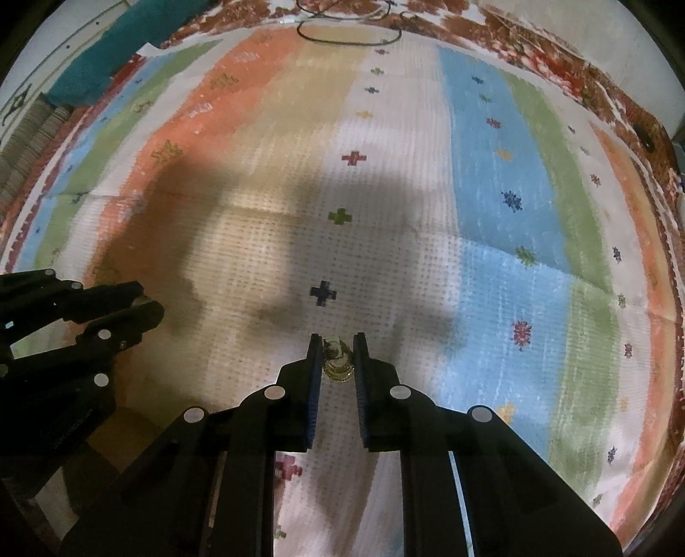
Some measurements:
Who's farther from the camera here, the point at column 214, row 387 or the point at column 499, row 208? Tell me briefly.
Answer:
I think the point at column 499, row 208.
Less than 20in between the lens and the point at column 540, row 244? Write 1 for yes and 0 for no.
Answer:
1
Does the point at column 247, row 137 appear deeper in the image than the point at column 132, row 259? Write 1 for yes and 0 for no.
Answer:
1
Guess how far the point at column 412, row 220 is from the lens. Tell me briefly.
Answer:
Roughly 6.8in.
